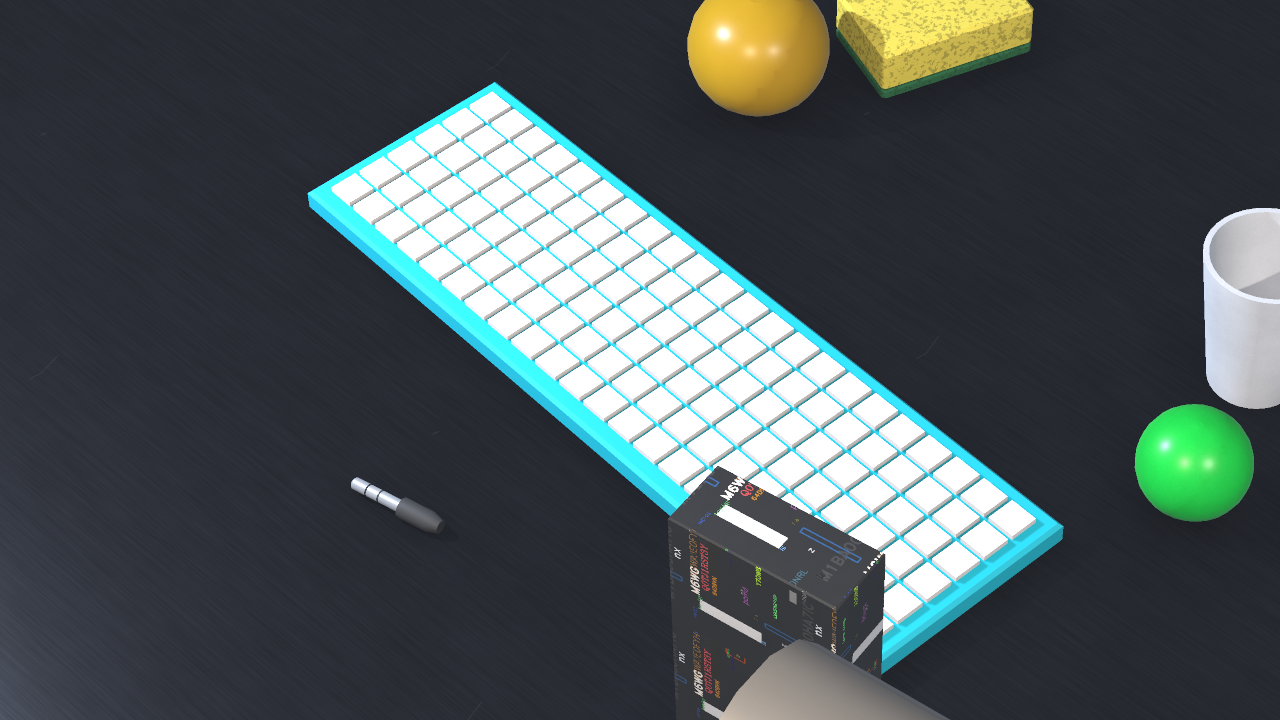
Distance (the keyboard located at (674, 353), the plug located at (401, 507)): 0.5 feet.
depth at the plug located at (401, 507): 5.1 feet.
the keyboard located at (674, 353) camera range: 5.3 feet.
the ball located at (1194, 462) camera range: 4.9 feet.
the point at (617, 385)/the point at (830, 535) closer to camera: The point at (830, 535).
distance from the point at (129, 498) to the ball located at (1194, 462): 1.7 feet.
